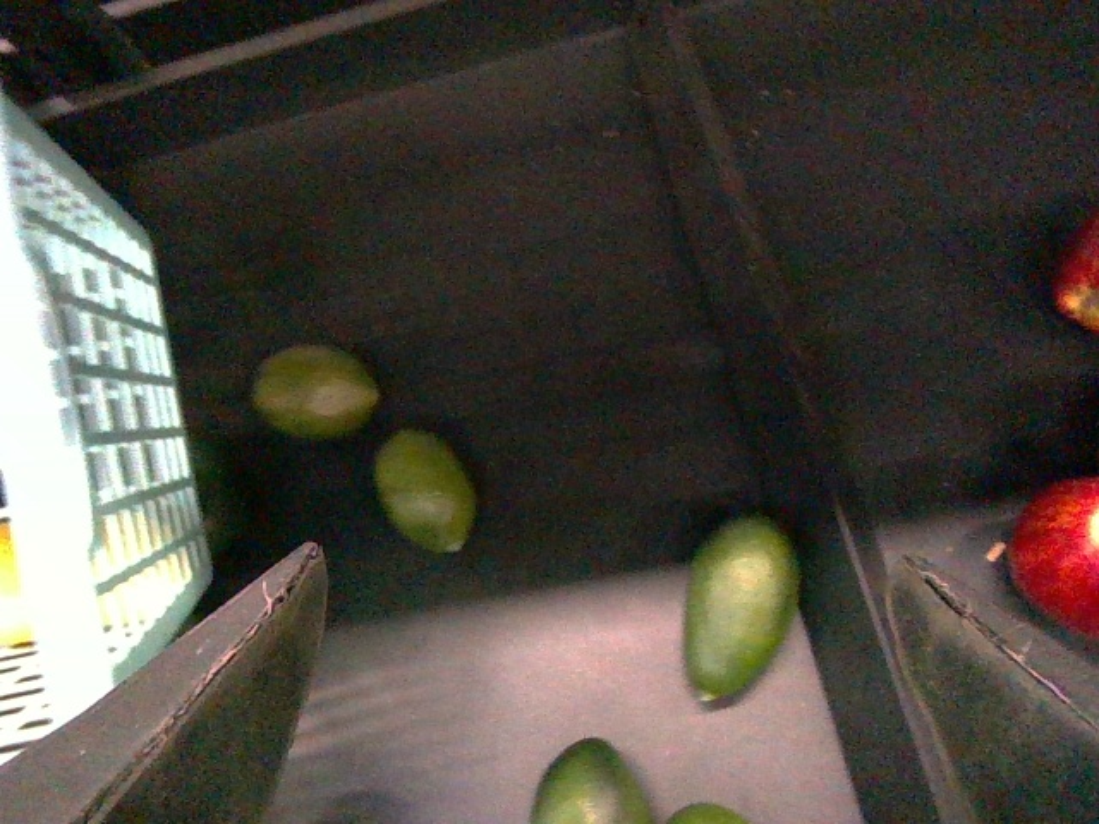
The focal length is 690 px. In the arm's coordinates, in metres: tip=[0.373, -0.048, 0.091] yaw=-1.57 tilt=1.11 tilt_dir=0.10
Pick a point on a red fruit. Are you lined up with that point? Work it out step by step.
Red fruit: at (1055, 541)
Where the gripper would land if lowered vertically: (670, 785)
Offset right in the picture ≈ 0.215 m
Offset up in the picture ≈ 0.110 m
Picture right, in the arm's axes = (cos(yaw), sin(yaw)) = (cos(-1.57), sin(-1.57)) = (0.001, -1.000)
Picture up, in the arm's axes = (-sin(yaw), cos(yaw)) = (1.000, 0.001)
Move = offset right · picture right + offset up · picture up = 0.215 · (0.001, -1.000) + 0.110 · (1.000, 0.001) = (0.110, -0.215) m
Target = tip + move = (0.373, -0.048) + (0.110, -0.215) = (0.483, -0.263) m
Length of the move = √(0.110² + (-0.215)²) = 0.242 m
Lined up (within 0.02 m)? 0.242 ≥ 0.02, so no
